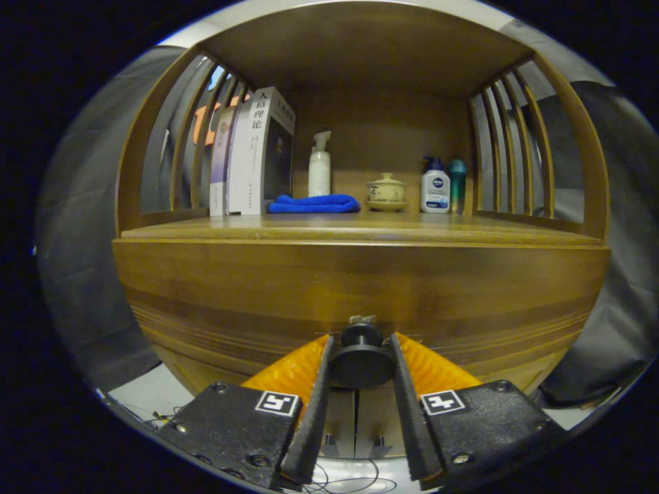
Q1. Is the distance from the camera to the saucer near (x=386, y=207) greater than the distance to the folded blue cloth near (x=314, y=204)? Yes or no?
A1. Yes.

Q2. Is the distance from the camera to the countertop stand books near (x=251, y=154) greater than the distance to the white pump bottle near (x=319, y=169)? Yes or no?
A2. No.

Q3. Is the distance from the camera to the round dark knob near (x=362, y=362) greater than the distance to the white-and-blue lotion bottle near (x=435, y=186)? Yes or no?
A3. No.

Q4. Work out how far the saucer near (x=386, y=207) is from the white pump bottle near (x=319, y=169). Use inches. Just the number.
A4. 6

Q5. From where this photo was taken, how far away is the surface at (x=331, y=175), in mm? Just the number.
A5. 465

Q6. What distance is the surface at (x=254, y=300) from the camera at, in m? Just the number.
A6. 0.13

